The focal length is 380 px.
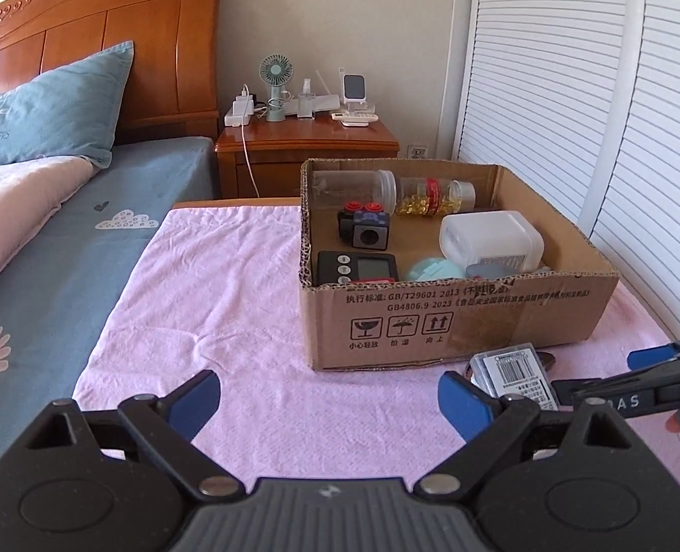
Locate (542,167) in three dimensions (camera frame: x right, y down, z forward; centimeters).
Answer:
(51.1, -27.4, 82.3)

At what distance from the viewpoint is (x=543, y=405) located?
218 mm

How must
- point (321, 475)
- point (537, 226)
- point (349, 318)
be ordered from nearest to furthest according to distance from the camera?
point (321, 475) < point (349, 318) < point (537, 226)

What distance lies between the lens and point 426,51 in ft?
3.714

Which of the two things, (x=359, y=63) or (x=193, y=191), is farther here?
(x=359, y=63)

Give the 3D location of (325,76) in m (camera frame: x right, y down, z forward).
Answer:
(-0.044, -0.676, 1.150)

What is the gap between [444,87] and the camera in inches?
47.94

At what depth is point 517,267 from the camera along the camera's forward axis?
31.8 cm

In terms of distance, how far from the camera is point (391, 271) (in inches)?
12.56

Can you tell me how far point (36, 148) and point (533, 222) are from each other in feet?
3.485

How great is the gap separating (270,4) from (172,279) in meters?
1.091

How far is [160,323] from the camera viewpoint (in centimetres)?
29.1

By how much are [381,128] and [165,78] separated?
2.160 feet

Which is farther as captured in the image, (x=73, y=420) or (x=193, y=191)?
(x=193, y=191)

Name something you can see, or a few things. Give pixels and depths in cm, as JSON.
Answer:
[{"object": "barcode label", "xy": [515, 374], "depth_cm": 23.4}, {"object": "cardboard box", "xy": [459, 320], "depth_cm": 24.3}, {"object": "black timer", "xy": [356, 266], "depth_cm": 32.2}, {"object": "black cube toy", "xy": [364, 227], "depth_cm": 35.4}, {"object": "wooden nightstand", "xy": [304, 144], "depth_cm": 90.2}, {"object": "bed", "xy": [31, 260], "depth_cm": 48.5}]

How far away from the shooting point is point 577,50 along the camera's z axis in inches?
23.15

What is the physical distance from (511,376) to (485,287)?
66mm

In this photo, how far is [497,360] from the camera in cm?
24.0
